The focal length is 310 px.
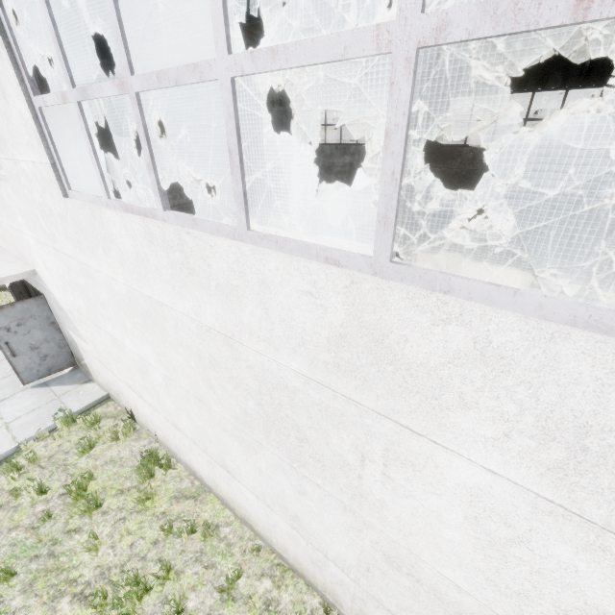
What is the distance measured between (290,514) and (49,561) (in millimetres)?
4059

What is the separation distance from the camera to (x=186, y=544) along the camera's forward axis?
4.85 meters

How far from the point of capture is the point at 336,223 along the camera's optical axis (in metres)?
16.7

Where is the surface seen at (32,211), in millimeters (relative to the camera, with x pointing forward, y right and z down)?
(5168, -4627, -1607)

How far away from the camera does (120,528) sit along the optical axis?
485 centimetres

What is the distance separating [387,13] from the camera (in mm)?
9227

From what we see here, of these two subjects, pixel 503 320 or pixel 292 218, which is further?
pixel 292 218

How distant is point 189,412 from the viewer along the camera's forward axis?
176 inches

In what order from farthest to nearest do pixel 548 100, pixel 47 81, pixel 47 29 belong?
pixel 548 100, pixel 47 81, pixel 47 29

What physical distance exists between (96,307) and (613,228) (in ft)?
42.6

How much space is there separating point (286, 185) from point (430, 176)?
9166 millimetres

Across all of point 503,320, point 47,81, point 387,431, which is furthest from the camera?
point 47,81

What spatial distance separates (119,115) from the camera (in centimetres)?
1197

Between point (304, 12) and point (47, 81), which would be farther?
point (47, 81)

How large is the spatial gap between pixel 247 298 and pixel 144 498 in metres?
5.05

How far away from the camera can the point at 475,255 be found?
14031mm

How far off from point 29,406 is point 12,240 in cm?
392

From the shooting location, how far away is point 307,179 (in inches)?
810

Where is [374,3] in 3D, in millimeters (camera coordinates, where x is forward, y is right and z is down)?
(8680, 1885, -8585)

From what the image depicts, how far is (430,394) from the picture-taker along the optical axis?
5.82ft

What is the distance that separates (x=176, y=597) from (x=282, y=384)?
3968 millimetres

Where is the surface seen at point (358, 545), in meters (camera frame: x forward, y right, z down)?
(3.02, 0.50, 2.34)

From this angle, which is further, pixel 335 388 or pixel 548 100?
pixel 548 100
